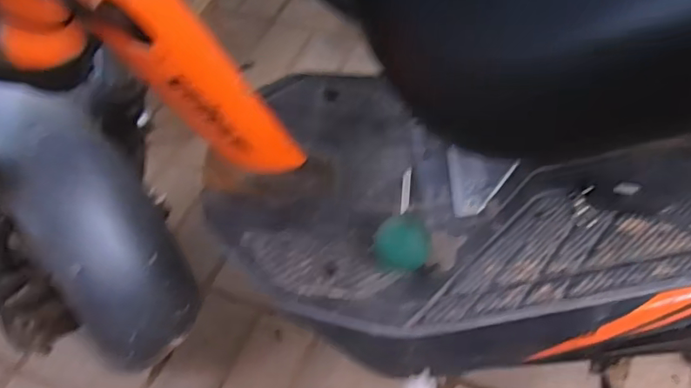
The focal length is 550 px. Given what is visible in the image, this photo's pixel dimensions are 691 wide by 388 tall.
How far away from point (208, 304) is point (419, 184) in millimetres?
446

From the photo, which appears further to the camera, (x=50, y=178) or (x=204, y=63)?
(x=50, y=178)

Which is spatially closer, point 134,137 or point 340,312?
point 340,312

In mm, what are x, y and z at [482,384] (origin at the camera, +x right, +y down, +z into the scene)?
(184, 254, 702)

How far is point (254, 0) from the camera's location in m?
1.26

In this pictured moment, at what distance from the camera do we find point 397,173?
0.54 m

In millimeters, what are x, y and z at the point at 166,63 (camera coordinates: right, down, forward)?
(-122, -90, 404)

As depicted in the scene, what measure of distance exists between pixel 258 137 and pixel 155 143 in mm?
636

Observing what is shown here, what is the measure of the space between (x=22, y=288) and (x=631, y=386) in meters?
0.73

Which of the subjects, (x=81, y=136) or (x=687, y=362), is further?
(x=687, y=362)

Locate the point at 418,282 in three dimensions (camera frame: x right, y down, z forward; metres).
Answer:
(0.063, 0.076, 0.462)

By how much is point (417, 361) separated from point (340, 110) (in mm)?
264

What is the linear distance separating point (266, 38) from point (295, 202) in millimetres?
826

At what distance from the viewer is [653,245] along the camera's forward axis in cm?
41.1

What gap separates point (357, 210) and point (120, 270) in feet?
0.79

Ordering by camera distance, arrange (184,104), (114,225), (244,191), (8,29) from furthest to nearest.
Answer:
(114,225)
(244,191)
(184,104)
(8,29)

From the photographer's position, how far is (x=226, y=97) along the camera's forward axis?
1.436 feet

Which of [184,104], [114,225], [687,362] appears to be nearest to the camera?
[184,104]

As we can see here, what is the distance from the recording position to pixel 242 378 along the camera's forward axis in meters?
0.77

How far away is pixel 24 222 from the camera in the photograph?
0.52 metres

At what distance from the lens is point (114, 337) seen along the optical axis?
559mm

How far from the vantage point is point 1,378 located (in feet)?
2.71

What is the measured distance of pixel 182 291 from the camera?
58.5 centimetres
